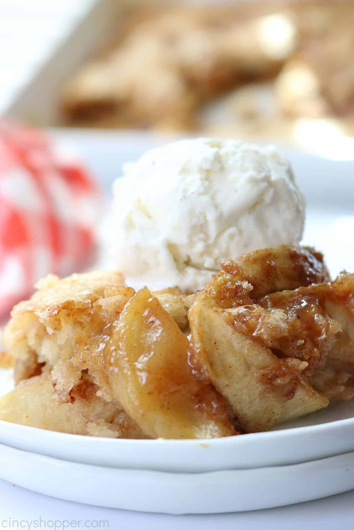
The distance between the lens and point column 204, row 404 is 271 mm.
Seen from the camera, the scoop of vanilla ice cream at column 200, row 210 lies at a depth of 307 mm.
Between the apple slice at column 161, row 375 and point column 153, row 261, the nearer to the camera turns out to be the apple slice at column 161, row 375.
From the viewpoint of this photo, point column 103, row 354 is 279 mm away.
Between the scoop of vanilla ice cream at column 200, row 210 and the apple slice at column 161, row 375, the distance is 62 mm.
